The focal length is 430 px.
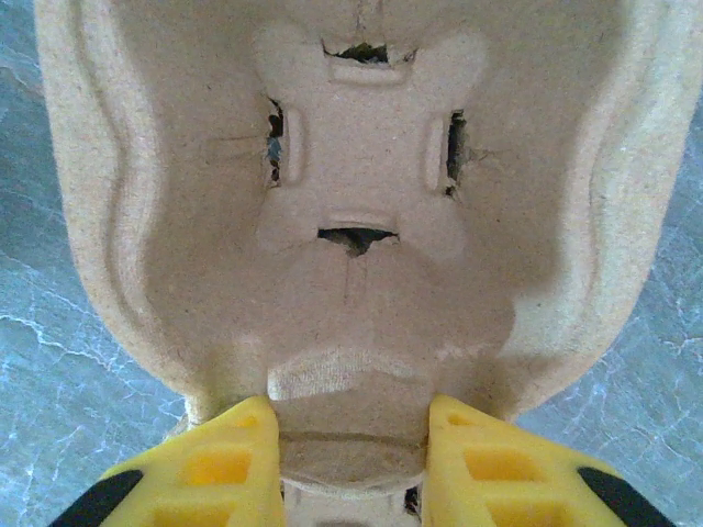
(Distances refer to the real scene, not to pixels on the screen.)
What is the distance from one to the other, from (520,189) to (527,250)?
1.3 centimetres

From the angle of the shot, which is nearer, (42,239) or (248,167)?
(248,167)

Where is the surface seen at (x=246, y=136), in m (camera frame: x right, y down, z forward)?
(-0.025, -0.028, 0.099)

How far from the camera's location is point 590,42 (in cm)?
7.2

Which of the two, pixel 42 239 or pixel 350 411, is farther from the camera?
pixel 42 239

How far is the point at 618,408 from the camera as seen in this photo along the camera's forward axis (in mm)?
170

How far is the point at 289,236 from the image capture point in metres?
0.116

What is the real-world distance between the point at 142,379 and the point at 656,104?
6.99 inches

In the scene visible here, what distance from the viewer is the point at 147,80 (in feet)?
0.230

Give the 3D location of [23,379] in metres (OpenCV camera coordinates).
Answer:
(-0.129, 0.046, 0.165)

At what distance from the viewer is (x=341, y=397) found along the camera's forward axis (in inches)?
3.33

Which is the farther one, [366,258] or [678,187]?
[678,187]

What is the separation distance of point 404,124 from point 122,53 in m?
0.066

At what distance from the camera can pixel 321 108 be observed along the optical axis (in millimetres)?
108

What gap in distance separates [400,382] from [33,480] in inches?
7.25

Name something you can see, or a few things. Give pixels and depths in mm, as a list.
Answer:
- pulp carrier (363, 220): 117 mm

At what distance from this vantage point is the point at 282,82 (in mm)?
104

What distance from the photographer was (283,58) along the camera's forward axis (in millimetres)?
101
